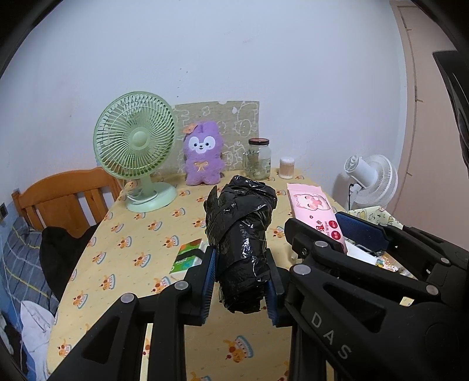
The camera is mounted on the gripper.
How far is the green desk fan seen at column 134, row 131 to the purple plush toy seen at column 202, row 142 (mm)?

Estimated: 274 mm.

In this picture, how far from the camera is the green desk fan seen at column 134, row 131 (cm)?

Estimated at 33.7 cm.

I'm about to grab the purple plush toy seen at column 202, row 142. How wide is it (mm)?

Probably around 125 mm.

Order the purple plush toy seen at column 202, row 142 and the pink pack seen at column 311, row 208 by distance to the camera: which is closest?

The closer one is the pink pack.

